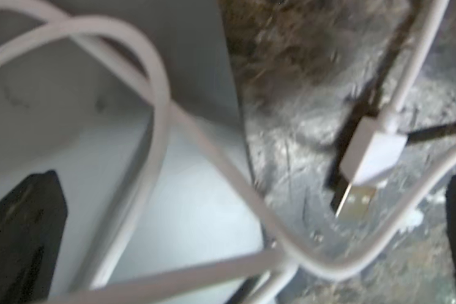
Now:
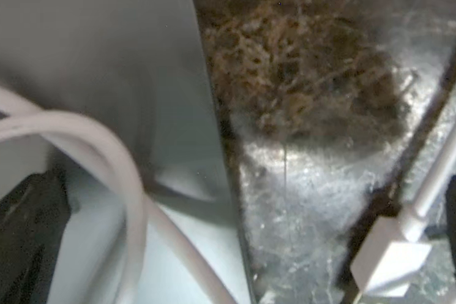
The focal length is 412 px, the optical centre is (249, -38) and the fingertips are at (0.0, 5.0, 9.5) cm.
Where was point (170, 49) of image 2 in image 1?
out of view
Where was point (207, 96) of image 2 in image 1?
[215, 8]
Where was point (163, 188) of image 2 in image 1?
[179, 91]
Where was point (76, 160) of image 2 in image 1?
[105, 64]
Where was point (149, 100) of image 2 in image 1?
[166, 14]
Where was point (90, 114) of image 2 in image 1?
[119, 17]
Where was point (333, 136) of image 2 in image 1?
[320, 49]
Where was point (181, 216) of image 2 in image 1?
[195, 115]
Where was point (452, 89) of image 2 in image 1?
[419, 5]
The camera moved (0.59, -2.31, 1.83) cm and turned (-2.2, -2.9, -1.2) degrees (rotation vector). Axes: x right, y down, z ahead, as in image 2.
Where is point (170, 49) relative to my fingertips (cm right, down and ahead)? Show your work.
Match in image 1: out of view, so can't triangulate
Depth ≈ 9.4 cm
Right of the camera = (x - centre x) * depth / focal length = (170 - 249) * 9.4 / 412 = -1.8 cm
Down from the camera = (y - centre y) * depth / focal length = (49 - (-38)) * 9.4 / 412 = 2.0 cm
From the fingertips = (right, down, depth) - fingertips = (-1.8, 2.0, 9.4) - (0.0, 5.0, 9.5) = (-1.8, -3.0, -0.1) cm
Between the fingers? no
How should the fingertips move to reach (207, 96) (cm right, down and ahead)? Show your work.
Match in image 1: (215, 8)
Lens distortion: small
Corrected for the turn = (215, 8) rotated by (2.2, 2.9, 1.2) degrees = (235, -9)
Shift in y = -9 - 96 = -105 px
Pixels from centre = -9 - (-38) = 29 px
Depth = (focal length * move down - pixels from centre * move ahead) / shift = (412 * (-2.31) - 29 * 1.83) / (-105) = (-951.72 - 53.07) / (-105) = -1004.79 / (-105) = 9.6 cm
Right of the camera ≈ -1.0 cm
Down from the camera ≈ 2.9 cm
From the fingertips = (right, down, depth) - fingertips = (-1.0, 2.9, 9.6) - (0.0, 5.0, 9.5) = (-1.0, -2.1, 0.1) cm
Between the fingers? no
